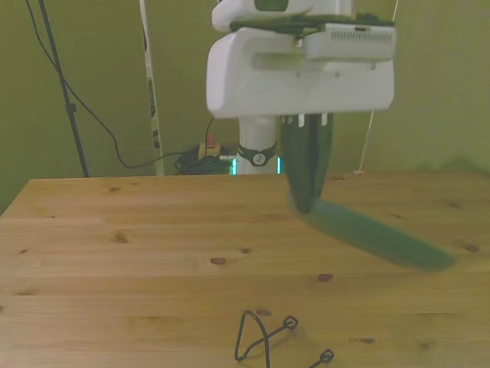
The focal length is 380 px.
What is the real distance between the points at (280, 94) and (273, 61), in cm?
2.9
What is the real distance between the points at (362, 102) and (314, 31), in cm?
9.1
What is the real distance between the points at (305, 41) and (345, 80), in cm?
6.3
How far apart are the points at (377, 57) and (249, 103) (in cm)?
14.7
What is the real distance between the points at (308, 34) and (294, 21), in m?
0.019
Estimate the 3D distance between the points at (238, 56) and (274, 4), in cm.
4.8
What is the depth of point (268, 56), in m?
0.332
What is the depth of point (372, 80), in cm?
37.5
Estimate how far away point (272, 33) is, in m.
0.315
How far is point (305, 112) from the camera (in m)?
0.355
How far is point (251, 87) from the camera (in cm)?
32.8
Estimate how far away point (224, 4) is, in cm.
31.4
